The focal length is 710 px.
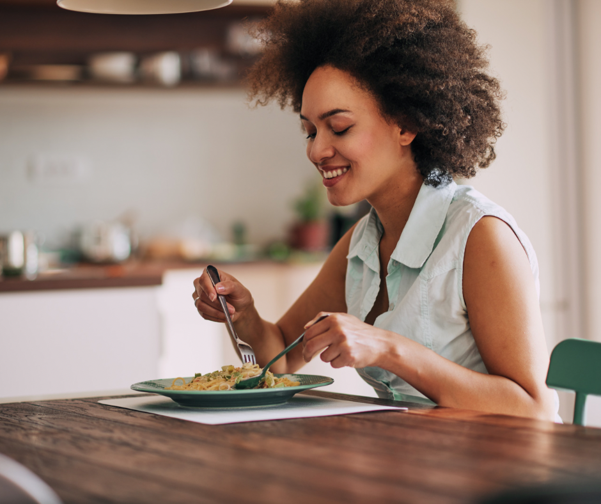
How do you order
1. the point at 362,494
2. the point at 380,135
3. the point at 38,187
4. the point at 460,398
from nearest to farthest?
the point at 362,494
the point at 460,398
the point at 380,135
the point at 38,187

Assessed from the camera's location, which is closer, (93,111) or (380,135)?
(380,135)

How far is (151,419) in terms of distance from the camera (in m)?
1.02

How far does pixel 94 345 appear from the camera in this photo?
2.83 meters

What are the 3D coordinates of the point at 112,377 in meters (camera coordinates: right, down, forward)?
(-0.75, 0.50, 2.84)

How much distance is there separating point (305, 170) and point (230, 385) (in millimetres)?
3424

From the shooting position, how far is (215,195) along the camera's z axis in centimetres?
438

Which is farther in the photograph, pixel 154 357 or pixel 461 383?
pixel 154 357

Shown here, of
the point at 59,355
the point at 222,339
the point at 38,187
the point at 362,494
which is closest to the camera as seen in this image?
the point at 362,494

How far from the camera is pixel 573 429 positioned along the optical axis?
892 millimetres

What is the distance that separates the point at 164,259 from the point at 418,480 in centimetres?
340

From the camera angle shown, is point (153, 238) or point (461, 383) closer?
point (461, 383)

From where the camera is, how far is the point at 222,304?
4.78 feet

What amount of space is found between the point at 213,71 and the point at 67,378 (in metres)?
2.08

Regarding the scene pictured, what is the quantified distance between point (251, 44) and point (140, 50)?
0.65 m

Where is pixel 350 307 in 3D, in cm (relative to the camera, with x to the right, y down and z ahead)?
(12, 13, 165)

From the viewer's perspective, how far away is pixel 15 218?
4.04m

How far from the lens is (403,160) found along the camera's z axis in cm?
154

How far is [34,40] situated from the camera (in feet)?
12.9

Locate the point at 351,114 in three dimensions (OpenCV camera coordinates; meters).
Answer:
(0.11, -0.28, 1.46)

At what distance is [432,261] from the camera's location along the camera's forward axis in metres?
1.36

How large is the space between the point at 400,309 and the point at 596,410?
6.54 ft

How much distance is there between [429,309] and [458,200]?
24 centimetres
